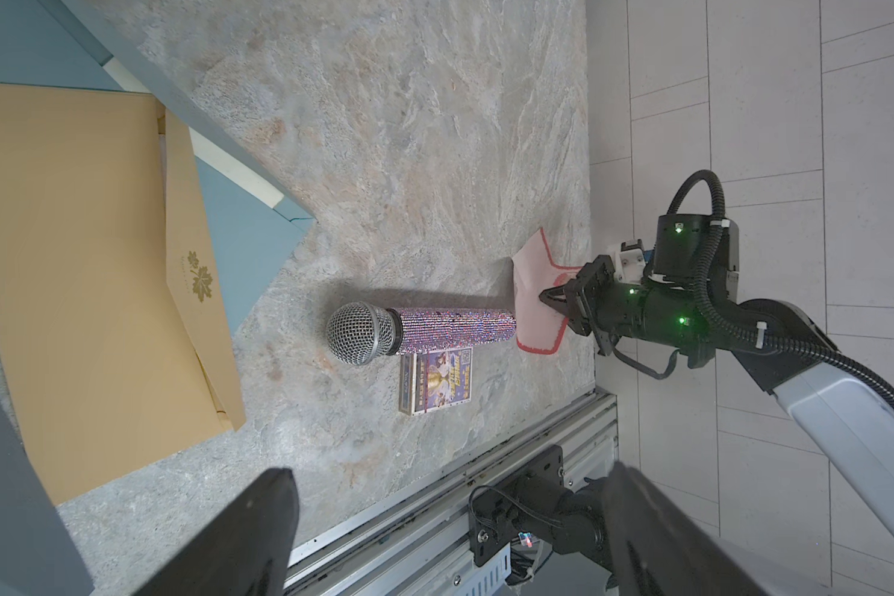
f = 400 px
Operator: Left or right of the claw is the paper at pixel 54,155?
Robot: left
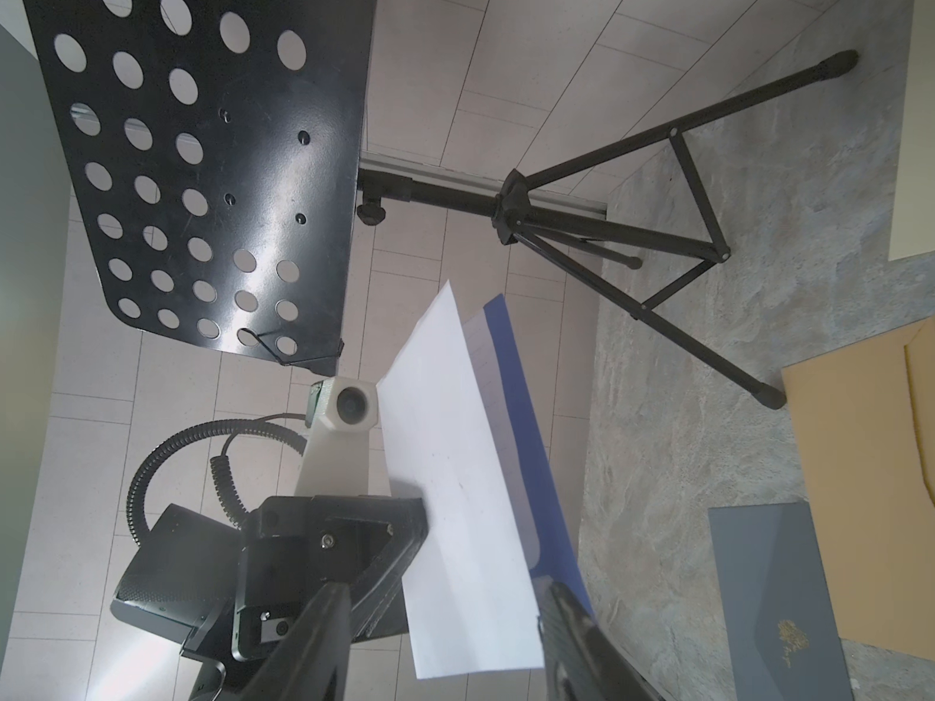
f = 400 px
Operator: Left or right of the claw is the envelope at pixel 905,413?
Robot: right
